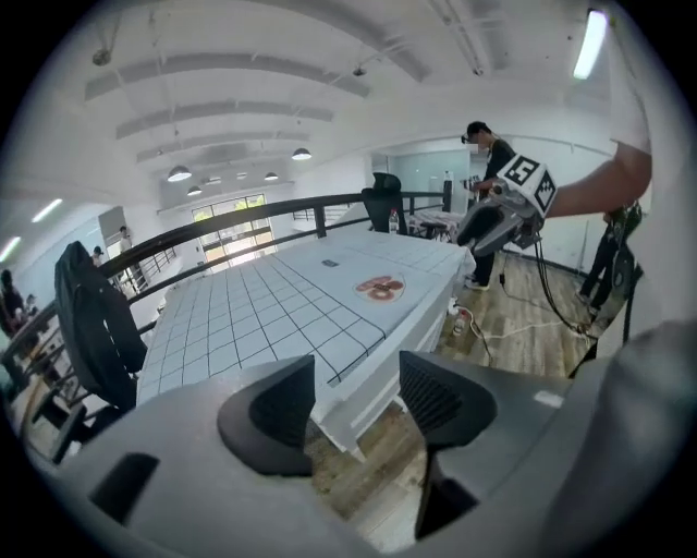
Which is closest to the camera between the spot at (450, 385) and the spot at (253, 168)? the spot at (450, 385)
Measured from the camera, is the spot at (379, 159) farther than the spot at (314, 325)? Yes
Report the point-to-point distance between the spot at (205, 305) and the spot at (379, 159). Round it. ~217 inches
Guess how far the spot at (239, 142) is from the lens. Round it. About 133 inches.
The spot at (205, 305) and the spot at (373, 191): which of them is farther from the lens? It's the spot at (373, 191).
